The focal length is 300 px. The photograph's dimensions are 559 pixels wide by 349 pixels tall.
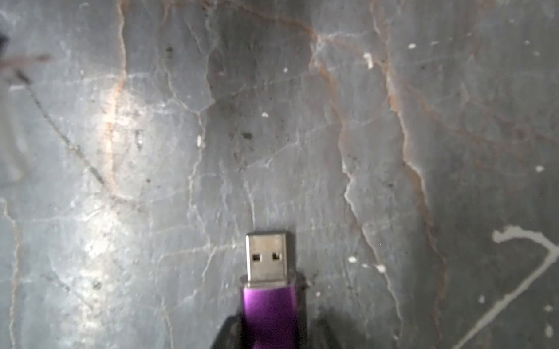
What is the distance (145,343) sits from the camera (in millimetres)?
99

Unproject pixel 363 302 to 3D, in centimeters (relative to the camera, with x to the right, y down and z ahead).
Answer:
(2.8, 3.9, 9.9)

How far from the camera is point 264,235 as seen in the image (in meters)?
0.093

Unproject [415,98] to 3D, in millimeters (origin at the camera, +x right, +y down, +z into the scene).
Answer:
(44, -23, 94)

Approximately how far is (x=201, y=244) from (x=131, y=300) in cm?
2.8

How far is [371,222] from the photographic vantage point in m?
0.097

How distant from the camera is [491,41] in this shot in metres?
0.093

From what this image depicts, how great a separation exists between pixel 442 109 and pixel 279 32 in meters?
0.057

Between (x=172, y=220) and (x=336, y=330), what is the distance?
6.3 cm

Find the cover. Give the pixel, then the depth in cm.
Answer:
[0,125], 9.3 cm

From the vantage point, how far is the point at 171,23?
91 millimetres

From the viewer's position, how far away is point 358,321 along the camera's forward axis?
0.100 meters

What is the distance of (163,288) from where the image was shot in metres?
0.098

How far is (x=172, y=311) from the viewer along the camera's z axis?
98mm

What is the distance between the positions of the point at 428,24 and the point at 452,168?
0.143ft

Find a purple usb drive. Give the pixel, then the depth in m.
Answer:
(272, 337), 0.093 m
